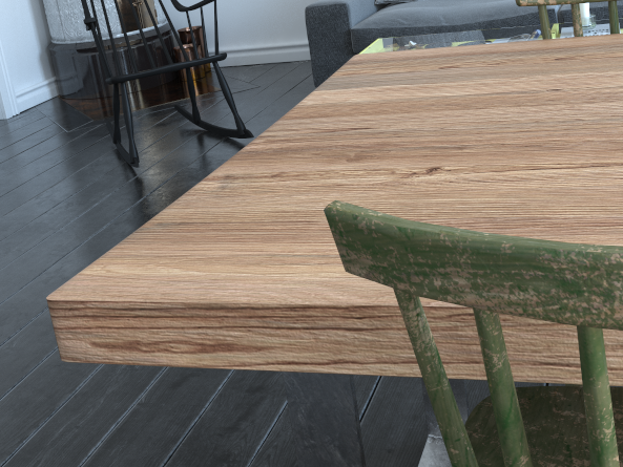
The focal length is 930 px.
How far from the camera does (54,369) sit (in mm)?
2267

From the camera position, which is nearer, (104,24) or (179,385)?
(179,385)

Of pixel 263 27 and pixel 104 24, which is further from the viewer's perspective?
pixel 263 27

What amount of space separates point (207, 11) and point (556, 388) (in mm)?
5037

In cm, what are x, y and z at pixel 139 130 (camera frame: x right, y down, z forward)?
(-85, -51, 451)

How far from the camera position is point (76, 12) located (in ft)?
17.3

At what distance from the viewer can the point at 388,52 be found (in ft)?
5.43

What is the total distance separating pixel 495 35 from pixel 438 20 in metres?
6.86

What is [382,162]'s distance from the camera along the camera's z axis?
1059 millimetres

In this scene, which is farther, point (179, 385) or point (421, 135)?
point (179, 385)

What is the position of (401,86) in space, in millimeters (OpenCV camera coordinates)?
(139, -226, 1407)

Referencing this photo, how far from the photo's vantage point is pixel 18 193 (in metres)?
3.76

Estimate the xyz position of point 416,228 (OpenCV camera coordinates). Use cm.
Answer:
(6, 0, 57)

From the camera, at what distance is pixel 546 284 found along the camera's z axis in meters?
0.53

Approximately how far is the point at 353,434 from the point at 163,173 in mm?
2779

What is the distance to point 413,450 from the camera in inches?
69.2

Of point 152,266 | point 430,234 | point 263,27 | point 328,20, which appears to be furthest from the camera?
point 263,27

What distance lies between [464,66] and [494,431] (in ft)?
2.19

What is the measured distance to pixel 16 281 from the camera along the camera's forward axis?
2.85m

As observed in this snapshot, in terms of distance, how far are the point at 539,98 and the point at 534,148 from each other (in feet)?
0.75

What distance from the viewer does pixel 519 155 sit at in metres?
1.01

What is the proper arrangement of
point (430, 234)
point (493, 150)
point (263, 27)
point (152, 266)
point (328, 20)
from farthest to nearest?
point (263, 27), point (328, 20), point (493, 150), point (152, 266), point (430, 234)

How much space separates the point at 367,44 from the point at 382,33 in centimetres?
9
